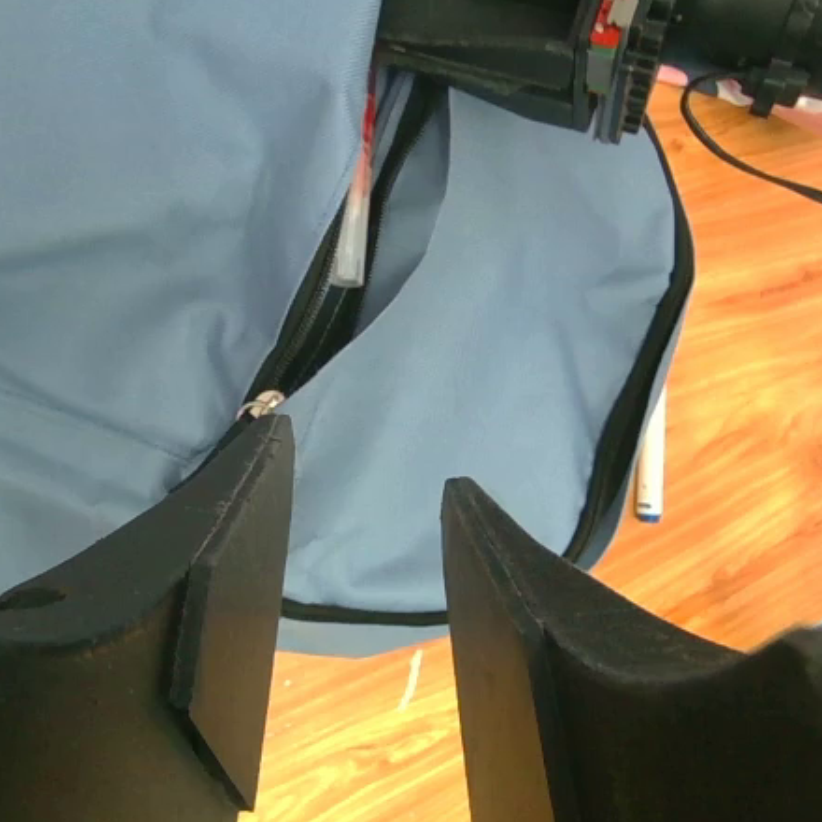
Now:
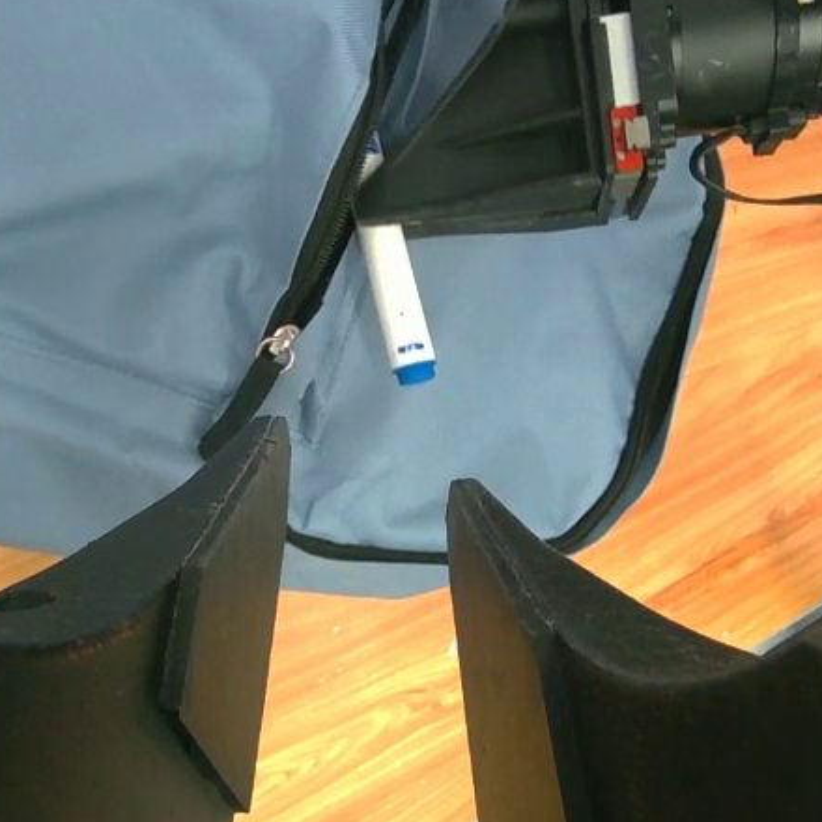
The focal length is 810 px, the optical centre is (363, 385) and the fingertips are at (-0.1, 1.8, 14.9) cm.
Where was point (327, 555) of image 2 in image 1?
[292, 615]
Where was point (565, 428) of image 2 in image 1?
[526, 489]
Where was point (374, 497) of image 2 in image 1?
[340, 557]
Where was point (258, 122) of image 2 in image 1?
[248, 174]
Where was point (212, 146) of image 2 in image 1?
[199, 196]
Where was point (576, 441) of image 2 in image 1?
[536, 502]
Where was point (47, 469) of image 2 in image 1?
[5, 519]
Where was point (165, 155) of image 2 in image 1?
[150, 204]
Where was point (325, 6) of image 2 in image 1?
[329, 64]
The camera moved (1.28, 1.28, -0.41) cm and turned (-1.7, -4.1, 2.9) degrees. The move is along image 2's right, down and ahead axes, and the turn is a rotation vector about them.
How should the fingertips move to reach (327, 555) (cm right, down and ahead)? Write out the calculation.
Match in image 1: (292, 615)
Lens distortion: small
Without the rotation = (292, 615) rotated by (1.7, 4.1, -2.9) degrees = (361, 590)
Shift in y = 590 - 555 = 35 px
Pixels from centre = 590 - 385 = 205 px
Depth = (focal length · move down - pixels from centre · move ahead) / shift = (810 · 1.28 - 205 · (-0.41)) / 35 = (1036.8 - (-84.05)) / 35 = 1120.85 / 35 = 32.0 cm
Right of the camera = (x - centre x) · depth / focal length = (327 - 363) · 32.0 / 810 = -1.4 cm
Down from the camera = (y - centre y) · depth / focal length = (555 - 385) · 32.0 / 810 = 6.7 cm
From the fingertips = (right, down, depth) - fingertips = (-1.4, 6.7, 32.0) - (-0.1, 1.8, 14.9) = (-1.3, 4.9, 17.1) cm
Would closing now pinch that exact spot? no
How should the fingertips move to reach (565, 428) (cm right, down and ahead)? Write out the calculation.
Match in image 1: (526, 489)
Lens distortion: small
Without the rotation = (526, 489) rotated by (1.7, 4.1, -2.9) degrees = (591, 456)
Shift in y = 456 - 428 = 28 px
Pixels from centre = 456 - 385 = 71 px
Depth = (focal length · move down - pixels from centre · move ahead) / shift = (810 · 1.28 - 71 · (-0.41)) / 28 = (1036.8 - (-29.11)) / 28 = 1065.91 / 28 = 38.1 cm
Right of the camera = (x - centre x) · depth / focal length = (565 - 363) · 38.1 / 810 = 9.5 cm
Down from the camera = (y - centre y) · depth / focal length = (428 - 385) · 38.1 / 810 = 2.0 cm
From the fingertips = (right, down, depth) - fingertips = (9.5, 2.0, 38.1) - (-0.1, 1.8, 14.9) = (9.6, 0.2, 23.2) cm
Would closing now pinch that exact spot? no
